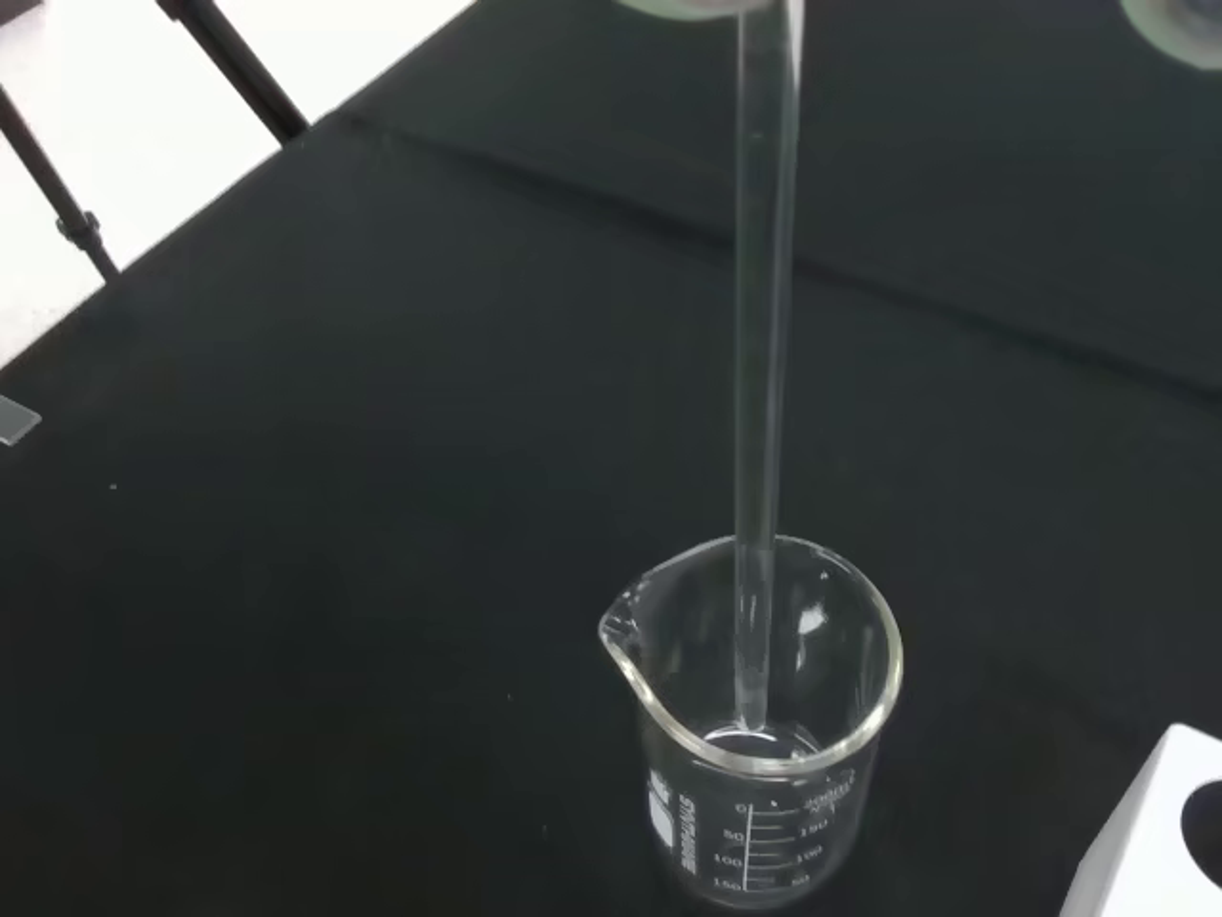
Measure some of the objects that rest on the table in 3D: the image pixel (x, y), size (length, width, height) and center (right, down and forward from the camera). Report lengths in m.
glass beaker: [747, 820], [0.067, 0.065, 0.097], [0.039, 0.078, 0.323] m

